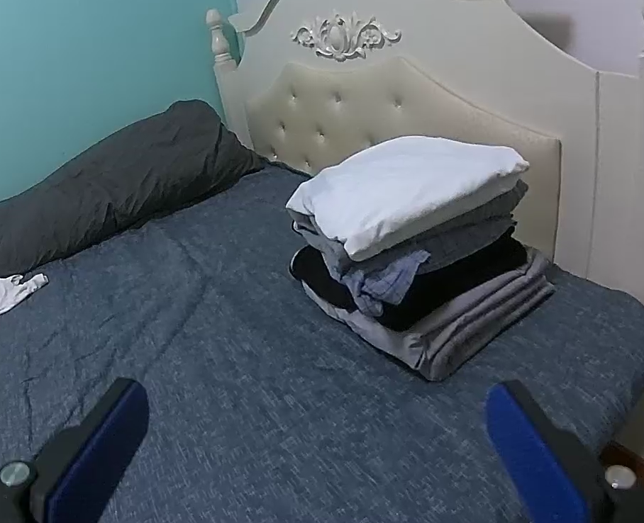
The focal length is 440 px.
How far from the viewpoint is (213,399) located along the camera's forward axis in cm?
58.2

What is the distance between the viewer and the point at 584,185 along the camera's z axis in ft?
1.880

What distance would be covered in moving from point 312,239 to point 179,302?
34.9 centimetres

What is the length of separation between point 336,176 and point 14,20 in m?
1.294

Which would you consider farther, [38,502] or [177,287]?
[177,287]

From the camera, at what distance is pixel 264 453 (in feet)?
1.566

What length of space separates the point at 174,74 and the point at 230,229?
2.373 feet

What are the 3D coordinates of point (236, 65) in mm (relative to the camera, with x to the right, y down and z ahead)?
(-307, -707, 1438)

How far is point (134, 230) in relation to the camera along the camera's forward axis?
3.831ft

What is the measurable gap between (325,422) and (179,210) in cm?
91.4

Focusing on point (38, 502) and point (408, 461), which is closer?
point (38, 502)

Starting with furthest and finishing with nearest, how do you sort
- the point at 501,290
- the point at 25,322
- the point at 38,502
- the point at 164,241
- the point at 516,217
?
the point at 164,241 → the point at 25,322 → the point at 516,217 → the point at 501,290 → the point at 38,502

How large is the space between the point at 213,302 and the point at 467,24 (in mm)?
674

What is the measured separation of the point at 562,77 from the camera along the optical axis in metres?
0.526

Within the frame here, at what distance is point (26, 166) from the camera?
1197 millimetres

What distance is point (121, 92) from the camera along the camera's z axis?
1303 mm

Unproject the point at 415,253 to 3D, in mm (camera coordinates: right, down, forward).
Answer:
(102, -9, 464)

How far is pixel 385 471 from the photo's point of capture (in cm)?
42.0

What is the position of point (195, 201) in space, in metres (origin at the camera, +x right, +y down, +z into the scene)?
(-0.376, -0.178, 1.252)

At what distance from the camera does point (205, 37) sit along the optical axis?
139.2 centimetres

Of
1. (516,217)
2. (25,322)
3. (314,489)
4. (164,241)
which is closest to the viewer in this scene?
(314,489)

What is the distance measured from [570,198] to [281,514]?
23.74 inches
